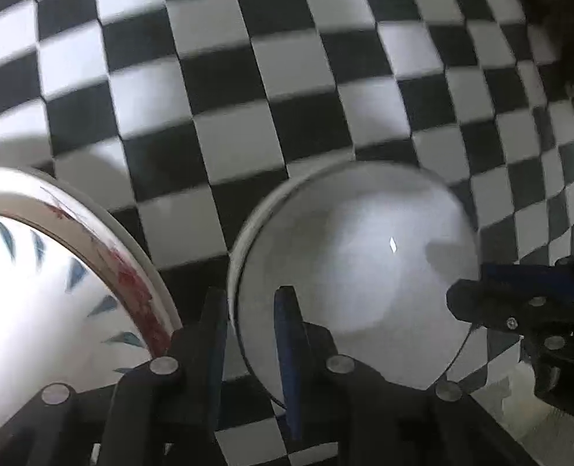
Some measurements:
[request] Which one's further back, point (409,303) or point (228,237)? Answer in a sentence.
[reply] The farther one is point (228,237).
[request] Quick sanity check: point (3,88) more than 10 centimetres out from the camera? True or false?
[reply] True.
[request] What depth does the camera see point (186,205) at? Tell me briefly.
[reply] Roughly 19.3 centimetres.
